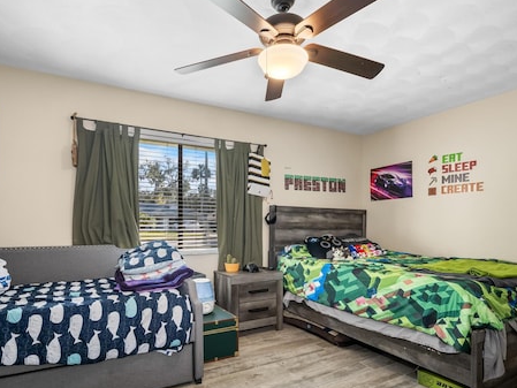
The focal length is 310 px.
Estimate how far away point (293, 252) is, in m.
3.648
